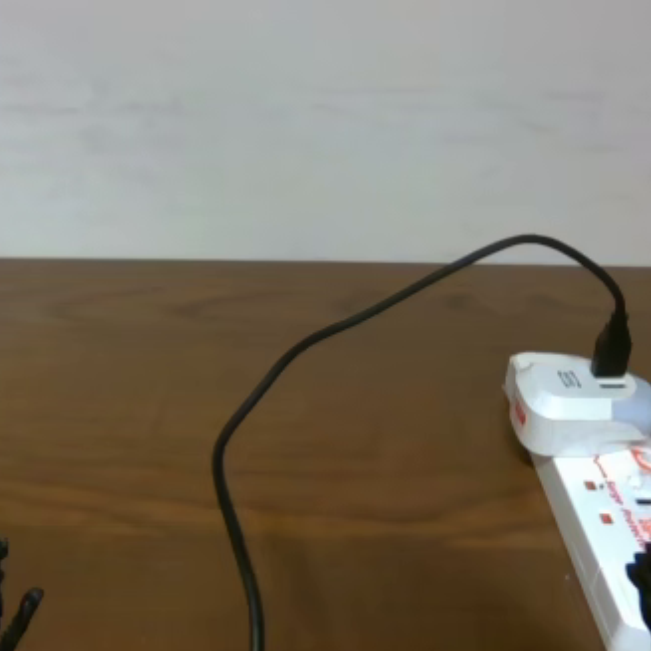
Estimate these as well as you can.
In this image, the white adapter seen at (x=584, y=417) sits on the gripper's right.
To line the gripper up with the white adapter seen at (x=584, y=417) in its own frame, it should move 137 mm to the right and 90 mm down.
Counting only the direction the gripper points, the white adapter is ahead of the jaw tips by 208 mm.
